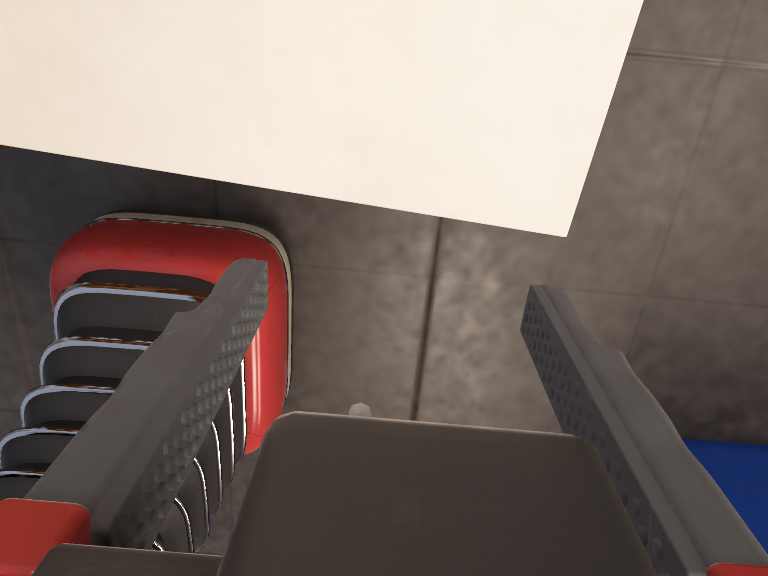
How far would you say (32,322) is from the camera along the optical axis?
1317 mm

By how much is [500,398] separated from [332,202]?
66.2cm

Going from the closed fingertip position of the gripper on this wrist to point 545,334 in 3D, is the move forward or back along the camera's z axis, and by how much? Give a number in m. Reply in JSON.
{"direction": "back", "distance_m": 0.025}

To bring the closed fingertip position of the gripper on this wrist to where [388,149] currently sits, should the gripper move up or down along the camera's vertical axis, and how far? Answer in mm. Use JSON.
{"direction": "up", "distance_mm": 102}

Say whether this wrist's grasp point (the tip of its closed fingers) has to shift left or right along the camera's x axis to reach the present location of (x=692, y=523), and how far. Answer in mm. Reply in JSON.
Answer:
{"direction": "right", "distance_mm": 44}

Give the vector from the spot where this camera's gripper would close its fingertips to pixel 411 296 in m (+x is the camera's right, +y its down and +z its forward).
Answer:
(0.061, 0.018, 1.089)

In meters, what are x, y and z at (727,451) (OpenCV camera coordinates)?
(0.889, 0.423, 1.379)

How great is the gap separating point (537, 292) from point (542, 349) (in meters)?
0.02

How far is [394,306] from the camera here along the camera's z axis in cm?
127.0

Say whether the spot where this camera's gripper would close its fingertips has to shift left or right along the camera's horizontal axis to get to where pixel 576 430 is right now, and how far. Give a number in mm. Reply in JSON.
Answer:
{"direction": "right", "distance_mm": 39}

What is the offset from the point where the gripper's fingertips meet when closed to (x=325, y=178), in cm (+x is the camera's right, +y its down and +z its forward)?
(-4.7, -8.3, 22.2)

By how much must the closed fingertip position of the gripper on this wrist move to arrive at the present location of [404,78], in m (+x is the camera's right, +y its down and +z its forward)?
(0.010, -0.144, 0.192)

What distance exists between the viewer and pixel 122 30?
0.35 meters

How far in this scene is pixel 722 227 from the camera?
3.825 ft

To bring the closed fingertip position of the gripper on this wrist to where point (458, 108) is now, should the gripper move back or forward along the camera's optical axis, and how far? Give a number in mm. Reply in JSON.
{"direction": "forward", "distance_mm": 199}

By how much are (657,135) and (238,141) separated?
990mm

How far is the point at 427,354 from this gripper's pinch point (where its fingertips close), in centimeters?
117.2

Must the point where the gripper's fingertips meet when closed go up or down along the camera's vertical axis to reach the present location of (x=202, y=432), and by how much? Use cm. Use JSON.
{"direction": "down", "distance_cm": 2.8}

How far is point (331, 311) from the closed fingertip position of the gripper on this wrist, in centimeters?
112.1

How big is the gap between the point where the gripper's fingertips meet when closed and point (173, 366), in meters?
0.08
